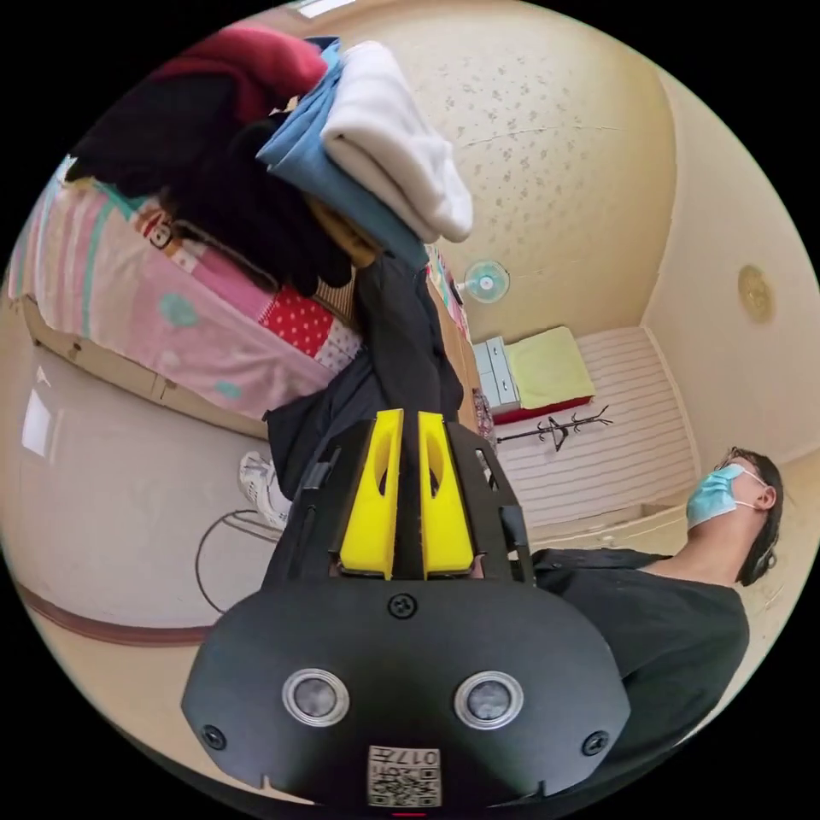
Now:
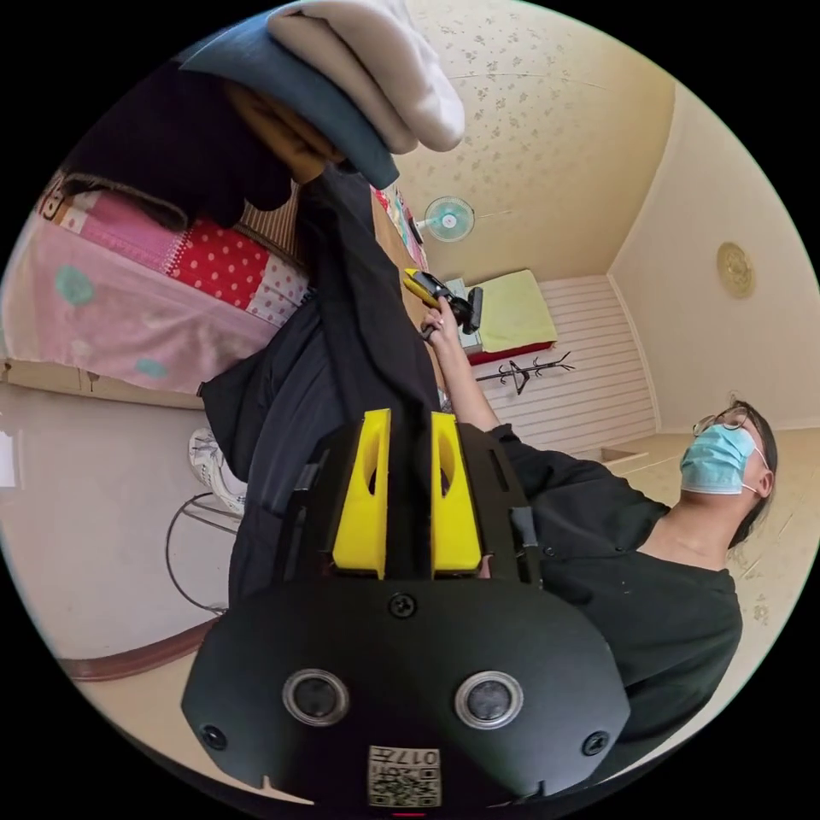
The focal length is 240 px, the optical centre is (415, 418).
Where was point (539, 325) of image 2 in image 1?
[577, 380]
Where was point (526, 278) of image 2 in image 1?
[563, 334]
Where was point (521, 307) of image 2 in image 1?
[558, 363]
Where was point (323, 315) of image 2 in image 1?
[372, 368]
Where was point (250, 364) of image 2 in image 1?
[311, 400]
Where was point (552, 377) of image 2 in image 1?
[591, 432]
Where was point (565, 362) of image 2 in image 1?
[603, 416]
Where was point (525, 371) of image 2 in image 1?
[564, 427]
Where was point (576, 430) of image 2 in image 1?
[616, 487]
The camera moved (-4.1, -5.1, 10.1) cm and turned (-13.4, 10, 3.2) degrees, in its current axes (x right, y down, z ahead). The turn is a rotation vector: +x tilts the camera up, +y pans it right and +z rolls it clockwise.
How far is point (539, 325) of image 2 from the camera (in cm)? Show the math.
In image 1: (577, 380)
Lens distortion: too large to triangulate
Estimated depth ≈ 320.2 cm
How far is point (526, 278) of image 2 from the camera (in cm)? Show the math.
In image 1: (563, 334)
Lens distortion: too large to triangulate
Estimated depth ≈ 318.7 cm
